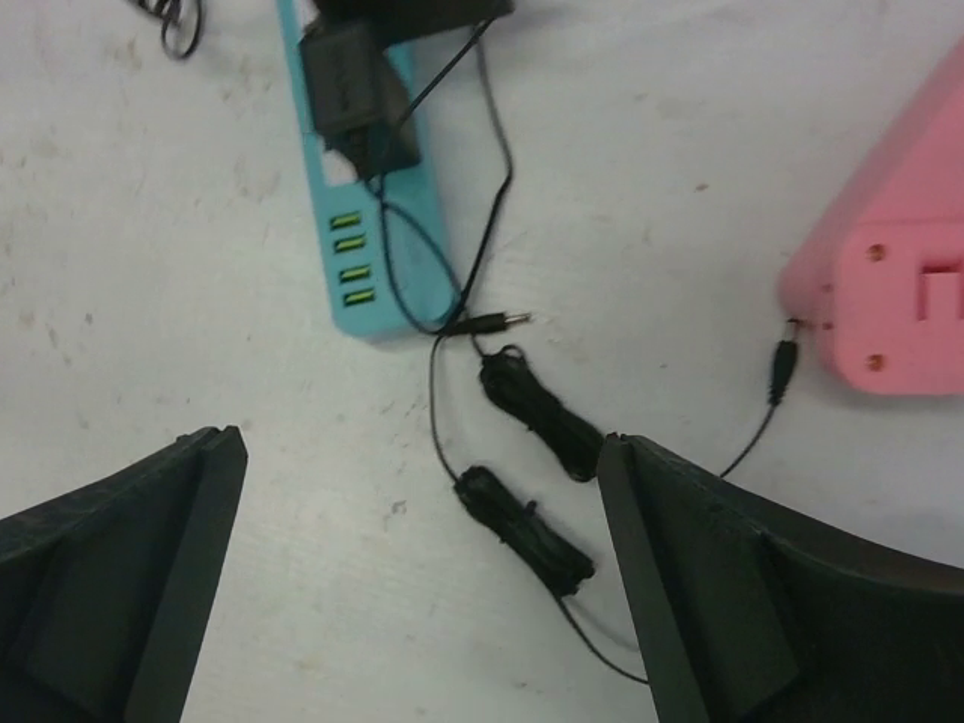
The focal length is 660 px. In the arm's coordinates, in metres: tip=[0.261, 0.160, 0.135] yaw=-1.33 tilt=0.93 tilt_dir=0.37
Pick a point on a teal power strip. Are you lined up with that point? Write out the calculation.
Teal power strip: at (368, 317)
Spot straight below the gripper: (476, 416)
Offset right in the picture: about -0.039 m
Offset up in the picture: about 0.041 m
Picture right, in the arm's axes = (cos(yaw), sin(yaw)) = (cos(-1.33), sin(-1.33)) = (0.238, -0.971)
Picture up, in the arm's axes = (-sin(yaw), cos(yaw)) = (0.971, 0.238)
Move = offset right * picture right + offset up * picture up = -0.039 * (0.238, -0.971) + 0.041 * (0.971, 0.238) = (0.031, 0.048) m
Goal = tip + move = (0.261, 0.160) + (0.031, 0.048) = (0.292, 0.208) m
Distance to move = sqrt(0.031^2 + 0.048^2) = 0.057 m
Lined up (within 0.02 m)? 0.057 >= 0.02, so no
